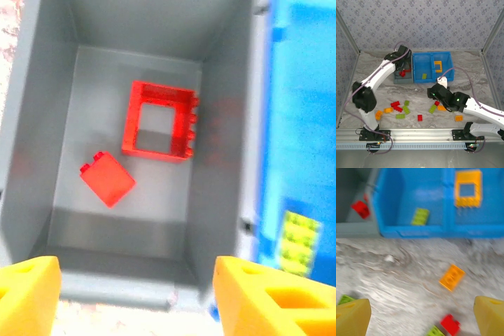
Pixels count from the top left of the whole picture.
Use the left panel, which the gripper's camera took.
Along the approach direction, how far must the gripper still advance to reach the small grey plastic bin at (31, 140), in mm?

102 mm more.

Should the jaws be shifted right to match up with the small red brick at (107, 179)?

No

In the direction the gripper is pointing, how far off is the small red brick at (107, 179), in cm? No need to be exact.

14 cm forward.

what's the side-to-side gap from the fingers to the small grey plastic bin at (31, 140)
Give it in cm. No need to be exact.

Best guess: 7 cm left.

